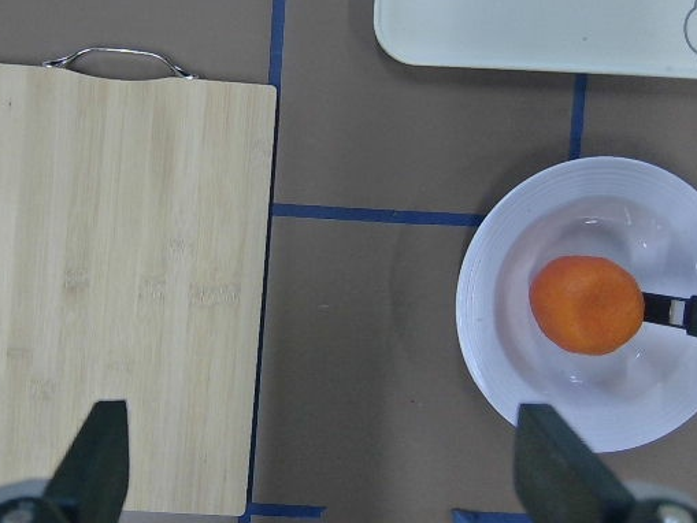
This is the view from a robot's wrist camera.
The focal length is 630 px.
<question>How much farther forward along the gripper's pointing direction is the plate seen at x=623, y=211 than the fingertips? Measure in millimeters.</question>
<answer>332 mm</answer>
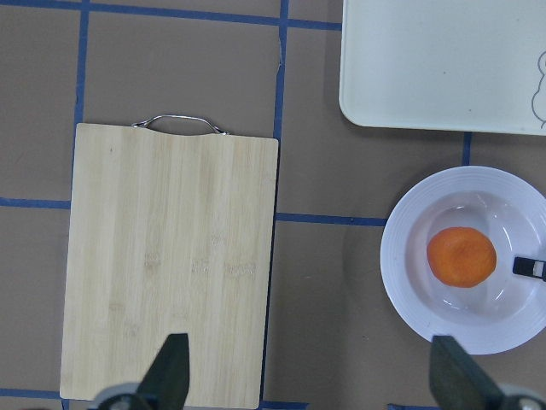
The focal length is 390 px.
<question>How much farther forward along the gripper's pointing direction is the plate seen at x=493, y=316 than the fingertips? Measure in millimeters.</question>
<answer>333 mm</answer>
